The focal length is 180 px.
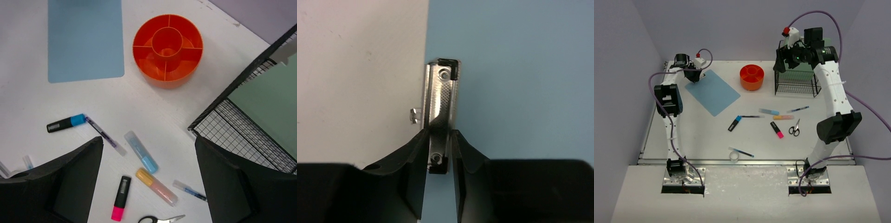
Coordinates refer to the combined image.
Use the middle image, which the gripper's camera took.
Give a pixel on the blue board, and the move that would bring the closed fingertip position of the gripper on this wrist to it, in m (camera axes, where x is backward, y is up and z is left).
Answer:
(506, 70), offset (0.007, 0.051, -0.052)

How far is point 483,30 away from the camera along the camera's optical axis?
0.458ft

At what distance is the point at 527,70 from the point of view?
14.0 cm

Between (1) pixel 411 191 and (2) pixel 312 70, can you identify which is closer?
(1) pixel 411 191

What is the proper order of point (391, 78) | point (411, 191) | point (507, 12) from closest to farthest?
1. point (411, 191)
2. point (507, 12)
3. point (391, 78)

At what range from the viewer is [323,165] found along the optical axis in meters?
0.034

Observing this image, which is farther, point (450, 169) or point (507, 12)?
point (450, 169)

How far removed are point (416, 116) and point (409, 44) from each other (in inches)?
2.38

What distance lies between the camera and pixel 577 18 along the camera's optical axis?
129mm

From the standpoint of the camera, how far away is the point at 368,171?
0.068 m

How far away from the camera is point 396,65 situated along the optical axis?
15.3cm

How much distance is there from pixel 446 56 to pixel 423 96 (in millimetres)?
38

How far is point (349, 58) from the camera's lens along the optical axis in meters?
0.159

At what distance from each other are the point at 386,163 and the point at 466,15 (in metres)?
0.122

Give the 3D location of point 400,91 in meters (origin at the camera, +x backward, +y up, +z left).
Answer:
(-0.157, 0.019, 0.040)

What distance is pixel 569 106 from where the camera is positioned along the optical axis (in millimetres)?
140

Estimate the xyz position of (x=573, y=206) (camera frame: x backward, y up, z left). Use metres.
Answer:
(-0.029, -0.015, -0.021)

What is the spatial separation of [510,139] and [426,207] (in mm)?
104

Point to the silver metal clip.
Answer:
(442,97)
